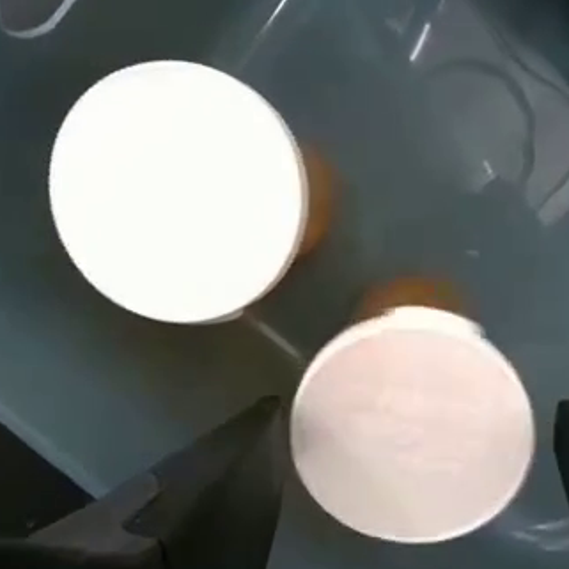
1. If I want the fingers aimed exactly at the white cap at (176,174), how do I shift them without going forward? Use centimeters. Reply in plain English.
4 centimetres to the left and 5 centimetres up in the gripper frame.
